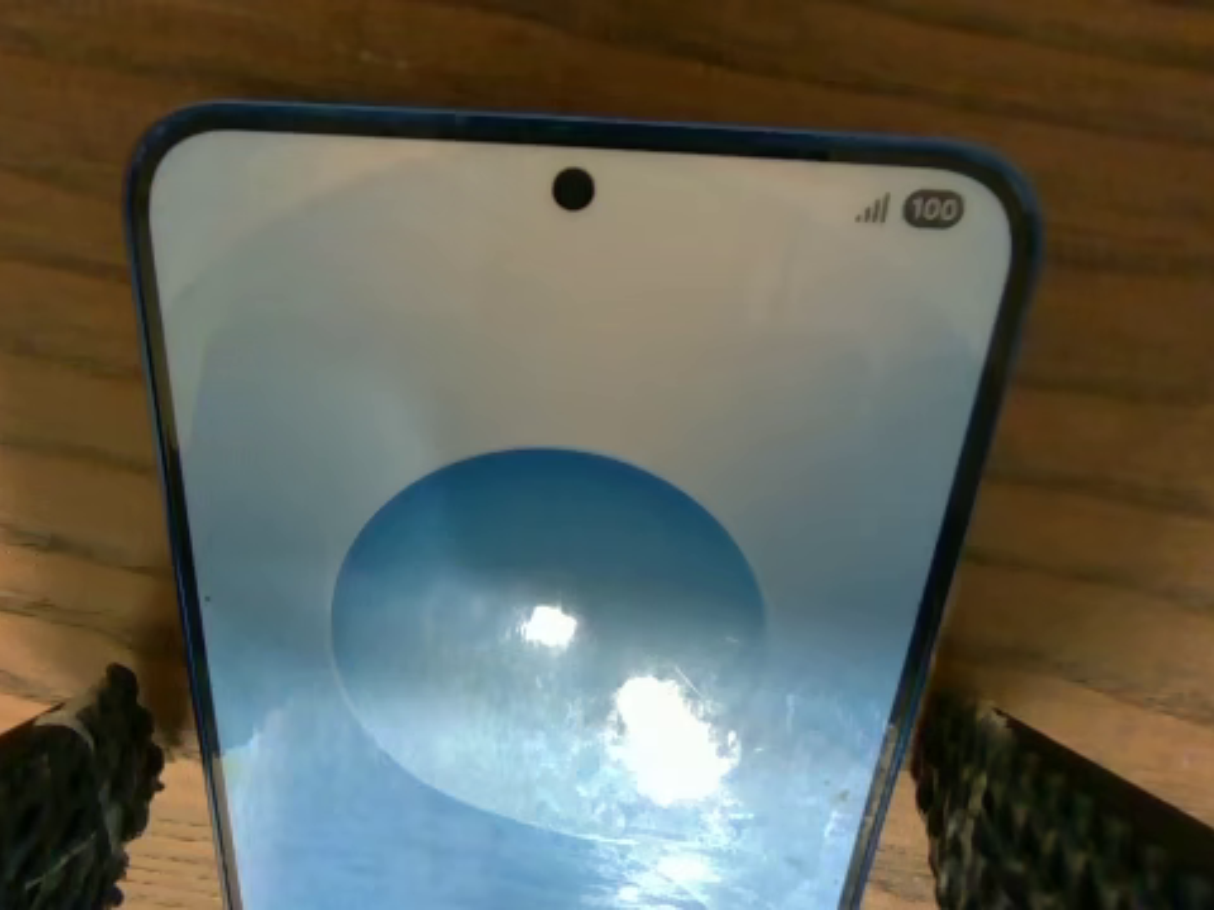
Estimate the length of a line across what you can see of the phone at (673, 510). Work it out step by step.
True size ≈ 7.5 cm
Edge pixels: (169, 504), (968, 514)
Apparent size = √((968 - 169)² + (514 - 504)²) = 799 px
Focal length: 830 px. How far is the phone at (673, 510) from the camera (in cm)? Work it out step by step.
Distance from the camera = focal length × true size / apparent size = 830 × 7.5 / 799 = 7.8 cm
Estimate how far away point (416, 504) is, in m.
0.08
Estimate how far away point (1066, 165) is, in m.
0.07
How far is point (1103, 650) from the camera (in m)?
0.09
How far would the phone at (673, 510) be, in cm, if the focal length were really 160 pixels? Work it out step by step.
Distance from the camera = focal length × true size / apparent size = 160 × 7.5 / 799 = 1.5 cm
